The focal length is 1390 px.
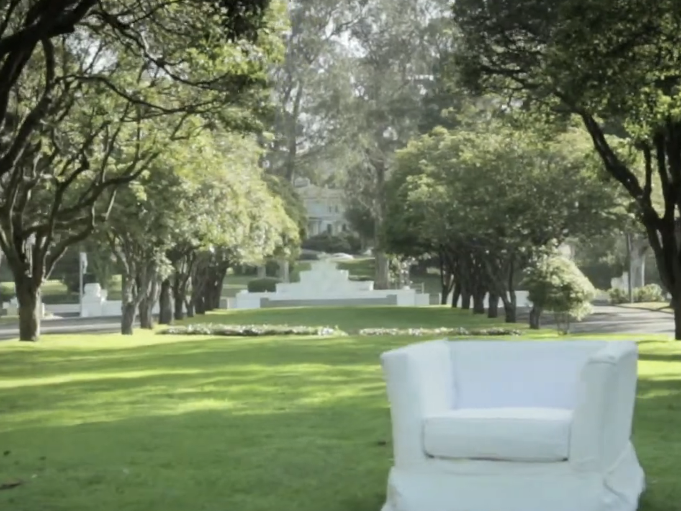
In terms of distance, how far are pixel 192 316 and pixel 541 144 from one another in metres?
31.5

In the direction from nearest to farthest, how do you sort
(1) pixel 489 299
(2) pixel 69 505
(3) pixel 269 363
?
1. (2) pixel 69 505
2. (3) pixel 269 363
3. (1) pixel 489 299

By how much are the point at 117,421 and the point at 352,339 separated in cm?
1829

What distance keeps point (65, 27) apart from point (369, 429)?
28.1ft

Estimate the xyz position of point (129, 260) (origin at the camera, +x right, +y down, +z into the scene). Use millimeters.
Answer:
(-6135, 151, 40243)

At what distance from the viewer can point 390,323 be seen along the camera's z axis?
155 feet

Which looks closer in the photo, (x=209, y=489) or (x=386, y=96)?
(x=209, y=489)

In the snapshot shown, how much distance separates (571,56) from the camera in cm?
1996

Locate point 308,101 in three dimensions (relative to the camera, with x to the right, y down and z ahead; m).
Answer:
(-1.59, -7.57, 68.24)

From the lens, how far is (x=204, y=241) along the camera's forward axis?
1587 inches

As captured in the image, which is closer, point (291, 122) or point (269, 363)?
point (269, 363)

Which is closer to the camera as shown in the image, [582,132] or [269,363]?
[269,363]

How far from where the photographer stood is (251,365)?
22.4m

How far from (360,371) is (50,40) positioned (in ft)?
26.6

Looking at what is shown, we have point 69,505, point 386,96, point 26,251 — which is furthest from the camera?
point 386,96

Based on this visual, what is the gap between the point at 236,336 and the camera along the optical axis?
3620 cm

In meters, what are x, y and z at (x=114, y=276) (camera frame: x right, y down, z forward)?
(-12.70, 1.18, 77.39)

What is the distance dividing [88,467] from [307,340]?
22.1 metres

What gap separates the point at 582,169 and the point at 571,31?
20.7m

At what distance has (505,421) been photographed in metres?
7.52

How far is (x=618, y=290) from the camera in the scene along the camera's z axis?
71790mm

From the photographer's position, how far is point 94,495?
28.6 ft

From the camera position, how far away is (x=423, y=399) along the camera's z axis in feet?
25.3
